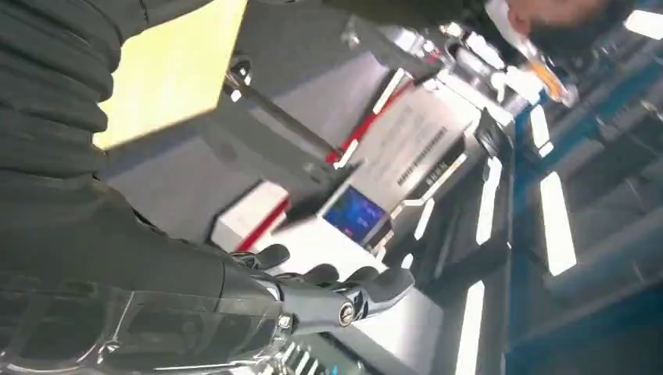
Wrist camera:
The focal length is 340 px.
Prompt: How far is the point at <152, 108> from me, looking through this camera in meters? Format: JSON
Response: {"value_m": 0.6}

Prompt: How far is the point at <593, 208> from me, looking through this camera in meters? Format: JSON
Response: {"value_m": 2.6}

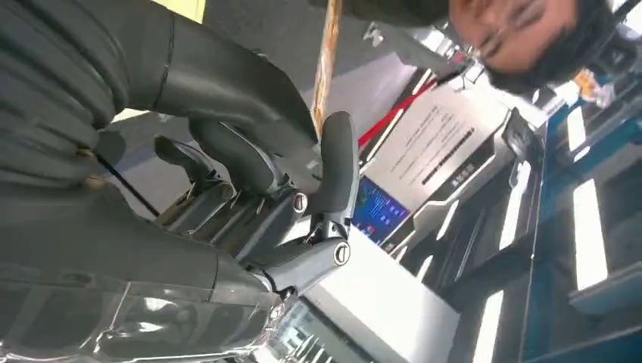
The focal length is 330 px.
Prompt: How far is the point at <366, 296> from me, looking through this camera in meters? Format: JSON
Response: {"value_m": 3.2}

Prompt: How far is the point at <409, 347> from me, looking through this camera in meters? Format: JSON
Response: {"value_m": 2.9}

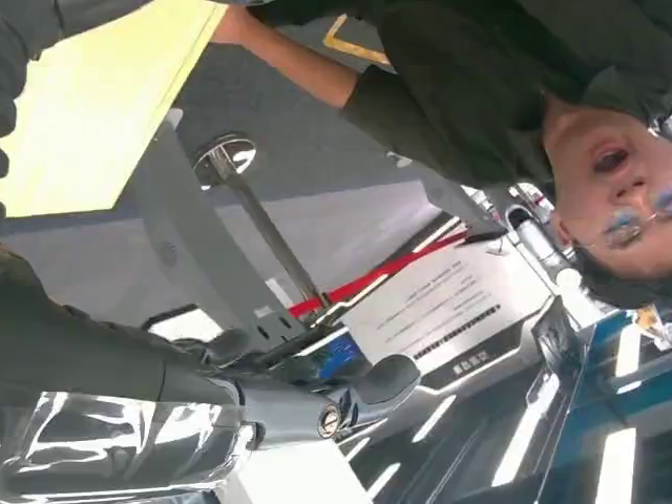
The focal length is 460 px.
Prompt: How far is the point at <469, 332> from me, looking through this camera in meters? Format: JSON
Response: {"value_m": 5.4}

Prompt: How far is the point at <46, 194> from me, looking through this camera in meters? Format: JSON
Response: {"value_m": 0.6}

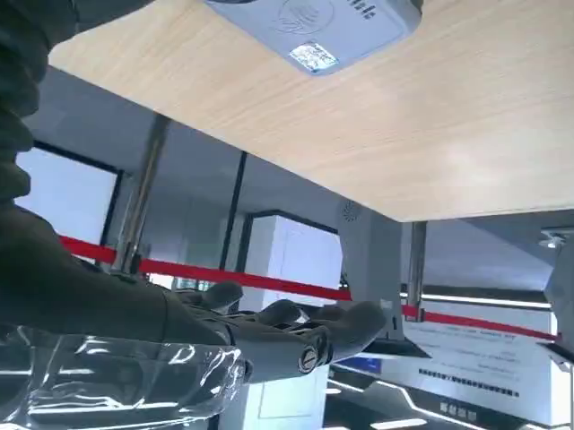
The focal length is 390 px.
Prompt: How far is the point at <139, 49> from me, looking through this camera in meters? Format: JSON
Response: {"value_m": 0.3}

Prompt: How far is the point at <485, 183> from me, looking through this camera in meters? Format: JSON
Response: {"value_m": 0.5}

